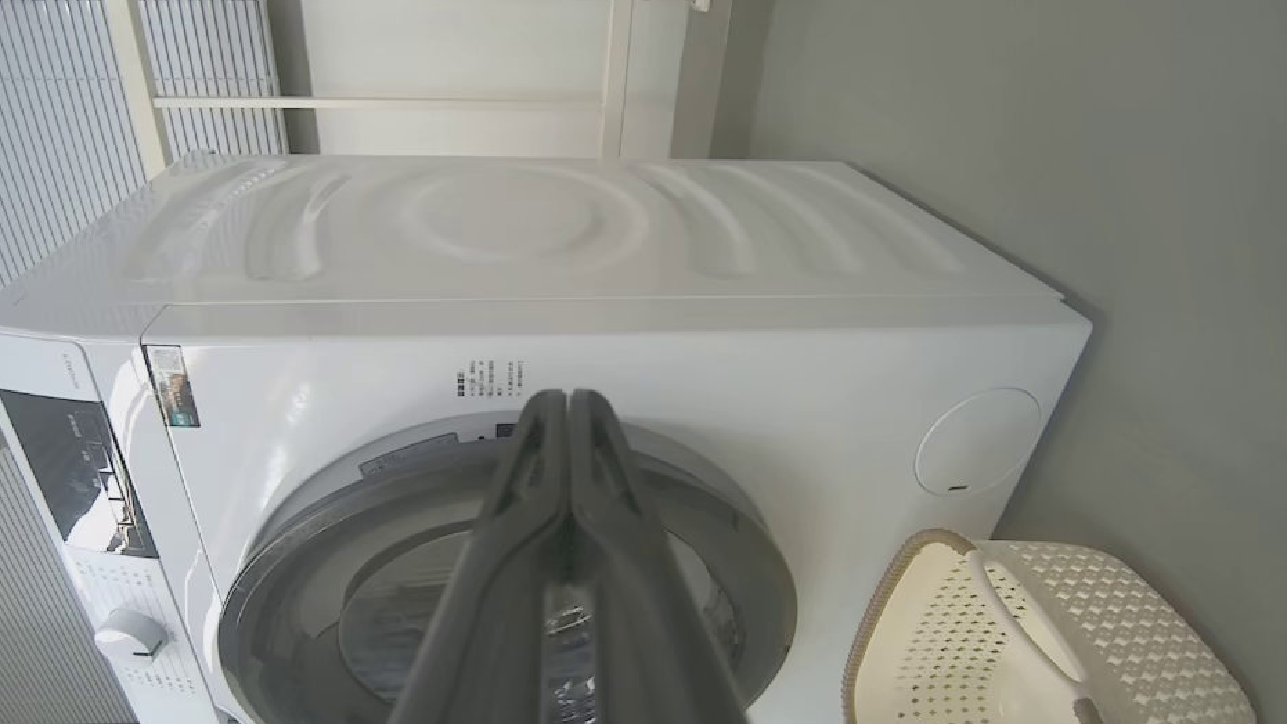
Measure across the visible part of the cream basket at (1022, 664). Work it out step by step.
Actual span ≈ 26.4 cm
Edges: (846, 664), (1222, 664)
Apparent span = 1222 - 846 = 376 px
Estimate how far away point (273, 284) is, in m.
0.475
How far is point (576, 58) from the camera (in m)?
1.123
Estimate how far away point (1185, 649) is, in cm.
37.6
